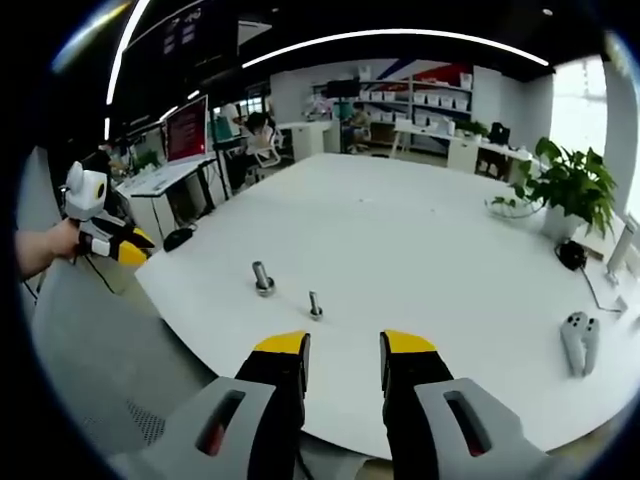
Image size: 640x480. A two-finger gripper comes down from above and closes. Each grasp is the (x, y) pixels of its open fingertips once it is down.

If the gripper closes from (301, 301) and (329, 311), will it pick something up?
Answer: Yes

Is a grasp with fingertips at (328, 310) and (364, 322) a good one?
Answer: No

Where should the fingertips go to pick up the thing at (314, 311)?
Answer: [[308, 321], [320, 294]]

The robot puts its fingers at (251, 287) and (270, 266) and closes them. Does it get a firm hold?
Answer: Yes

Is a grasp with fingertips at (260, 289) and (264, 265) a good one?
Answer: Yes

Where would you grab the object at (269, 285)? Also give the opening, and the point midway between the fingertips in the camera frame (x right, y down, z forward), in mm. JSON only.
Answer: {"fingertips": [[250, 279], [273, 274]], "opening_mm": 43, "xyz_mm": [-129, 65, 351]}

